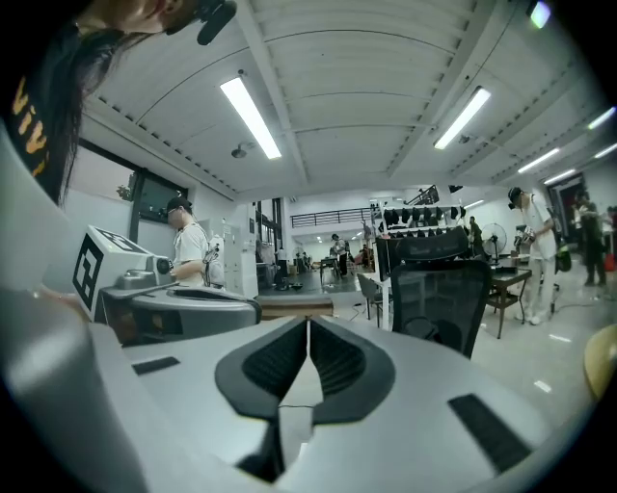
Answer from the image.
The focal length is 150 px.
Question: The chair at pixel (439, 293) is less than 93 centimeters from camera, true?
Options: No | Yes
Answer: Yes

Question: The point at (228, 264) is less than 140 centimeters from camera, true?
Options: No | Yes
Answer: No

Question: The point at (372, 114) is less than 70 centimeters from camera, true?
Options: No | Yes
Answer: No

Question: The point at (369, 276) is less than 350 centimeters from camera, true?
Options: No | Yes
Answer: Yes

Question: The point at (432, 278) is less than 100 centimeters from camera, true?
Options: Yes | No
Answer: Yes

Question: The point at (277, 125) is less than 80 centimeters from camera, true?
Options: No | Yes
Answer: No

